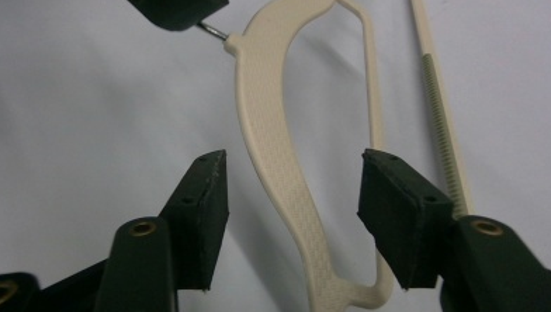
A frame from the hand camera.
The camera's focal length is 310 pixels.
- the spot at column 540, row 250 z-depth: 143 millimetres
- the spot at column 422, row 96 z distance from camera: 189 millimetres
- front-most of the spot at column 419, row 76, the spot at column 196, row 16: the spot at column 196, row 16
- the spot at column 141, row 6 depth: 94 millimetres
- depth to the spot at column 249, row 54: 111 millimetres
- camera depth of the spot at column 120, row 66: 183 millimetres
